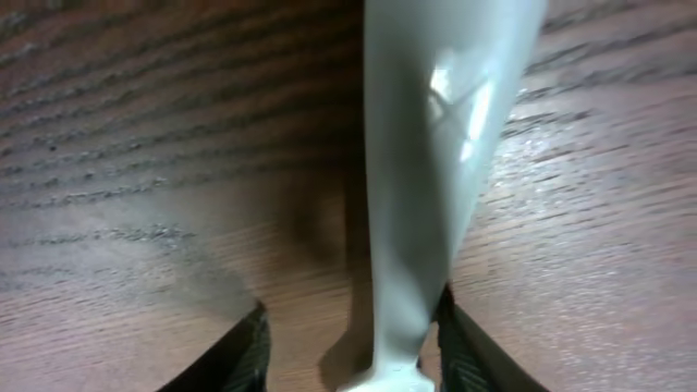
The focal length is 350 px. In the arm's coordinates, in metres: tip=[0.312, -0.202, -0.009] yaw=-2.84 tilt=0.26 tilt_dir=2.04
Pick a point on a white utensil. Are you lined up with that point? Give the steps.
White utensil: pixel (436, 163)
Where the gripper would land: (344, 316)
Gap right in the picture ≈ 0.015 m
Gap up in the picture ≈ 0.053 m
Picture right, in the arm's axes = (cos(yaw), sin(yaw)) = (cos(-2.84), sin(-2.84)) = (-0.955, -0.297)
Picture up, in the arm's axes = (-sin(yaw), cos(yaw)) = (0.297, -0.955)
Move = gap right × picture right + gap up × picture up = 0.015 × (-0.955, -0.297) + 0.053 × (0.297, -0.955) = (0.001, -0.055) m
Goal = tip + move = (0.312, -0.202) + (0.001, -0.055) = (0.313, -0.257) m
Distance to move = √(0.001² + (-0.055)²) = 0.055 m
Lined up (within 0.02 m)? 0.055 ≥ 0.02, so no
